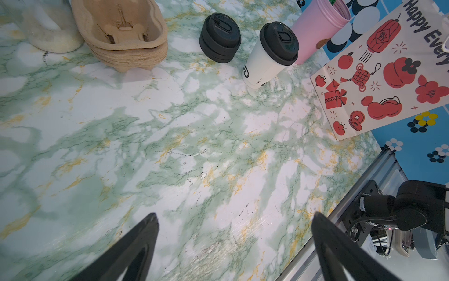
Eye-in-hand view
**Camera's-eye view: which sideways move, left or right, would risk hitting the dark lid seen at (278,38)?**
Right.

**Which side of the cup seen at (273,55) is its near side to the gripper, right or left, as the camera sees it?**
Left.

